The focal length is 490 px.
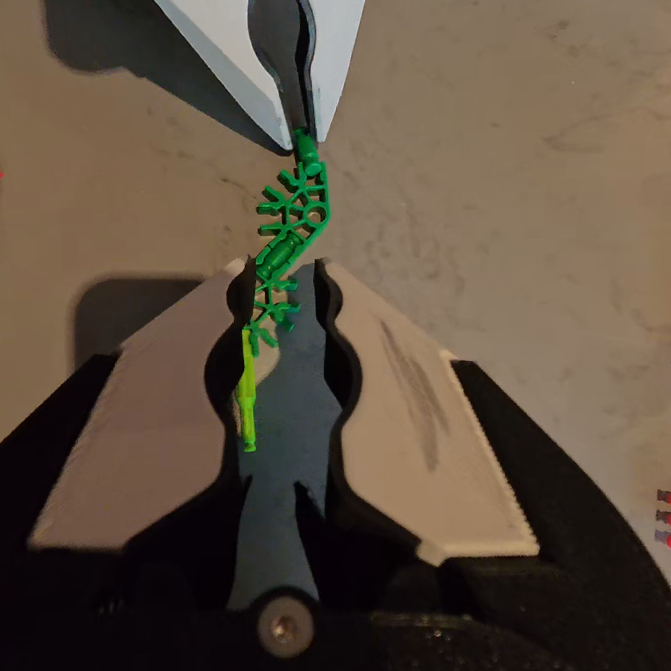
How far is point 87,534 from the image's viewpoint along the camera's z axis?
62 millimetres

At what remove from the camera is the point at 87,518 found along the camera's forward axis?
0.064 meters

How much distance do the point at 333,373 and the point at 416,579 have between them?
0.185ft

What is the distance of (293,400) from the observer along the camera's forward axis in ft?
0.512

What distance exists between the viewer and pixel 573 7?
199 millimetres

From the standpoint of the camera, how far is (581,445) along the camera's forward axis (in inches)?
6.74

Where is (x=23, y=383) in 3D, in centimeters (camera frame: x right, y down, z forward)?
(-9.7, 1.5, 14.1)

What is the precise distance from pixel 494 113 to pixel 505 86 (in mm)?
13

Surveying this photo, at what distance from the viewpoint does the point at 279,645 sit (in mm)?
53

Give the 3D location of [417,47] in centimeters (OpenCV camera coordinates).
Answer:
(2.9, -10.9, 18.3)

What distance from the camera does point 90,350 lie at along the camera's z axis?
0.480ft

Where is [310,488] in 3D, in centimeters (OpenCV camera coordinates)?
(-0.9, 4.7, 15.3)

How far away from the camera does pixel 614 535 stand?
70 mm

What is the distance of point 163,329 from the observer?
0.100 m
